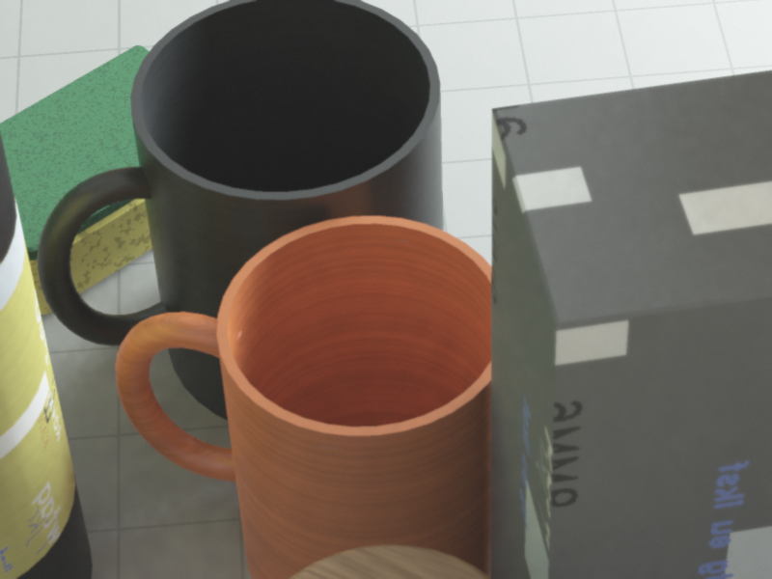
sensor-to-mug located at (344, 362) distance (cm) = 68.0
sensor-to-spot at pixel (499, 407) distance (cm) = 58.8
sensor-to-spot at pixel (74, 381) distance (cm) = 73.2
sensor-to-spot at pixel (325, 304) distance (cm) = 65.9
